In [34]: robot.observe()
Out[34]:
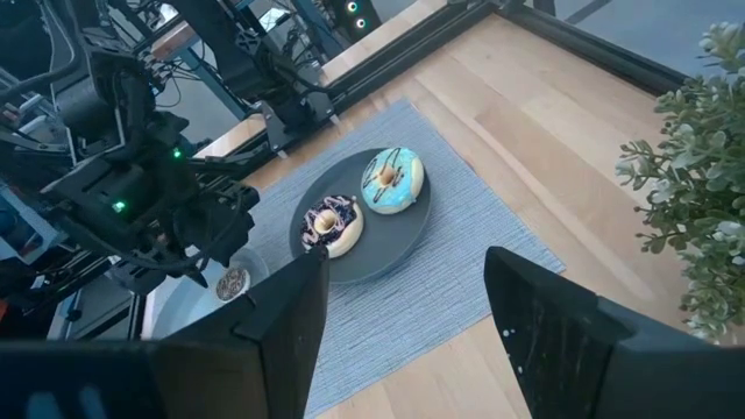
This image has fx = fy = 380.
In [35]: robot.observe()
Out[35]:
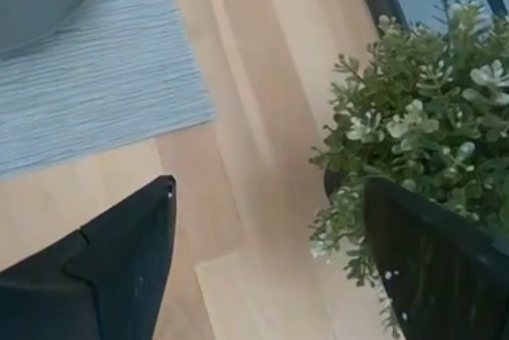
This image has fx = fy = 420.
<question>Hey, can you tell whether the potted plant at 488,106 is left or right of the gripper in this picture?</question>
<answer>right</answer>
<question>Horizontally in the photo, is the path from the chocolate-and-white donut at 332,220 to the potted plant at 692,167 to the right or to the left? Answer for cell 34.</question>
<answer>right</answer>
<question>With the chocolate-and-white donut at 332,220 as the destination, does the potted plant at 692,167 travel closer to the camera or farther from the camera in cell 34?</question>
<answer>farther</answer>
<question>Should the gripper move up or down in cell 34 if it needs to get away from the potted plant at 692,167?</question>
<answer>down</answer>
